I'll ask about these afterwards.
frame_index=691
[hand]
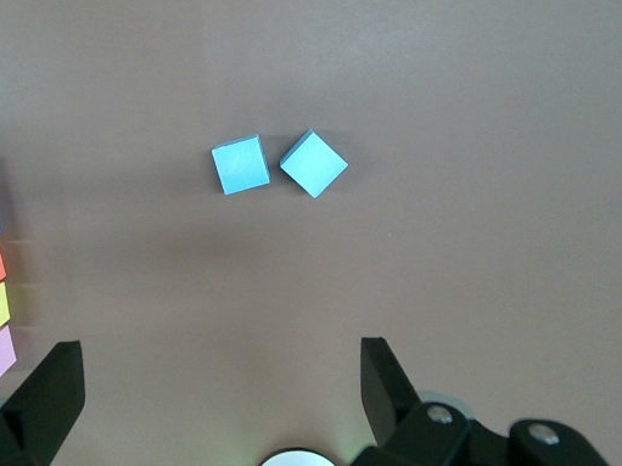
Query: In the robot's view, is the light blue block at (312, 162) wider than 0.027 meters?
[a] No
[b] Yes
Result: [b]
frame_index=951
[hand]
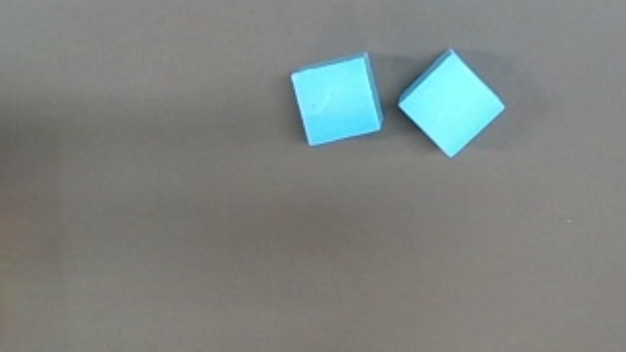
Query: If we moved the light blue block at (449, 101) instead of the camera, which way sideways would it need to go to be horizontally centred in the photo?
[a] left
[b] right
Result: [a]
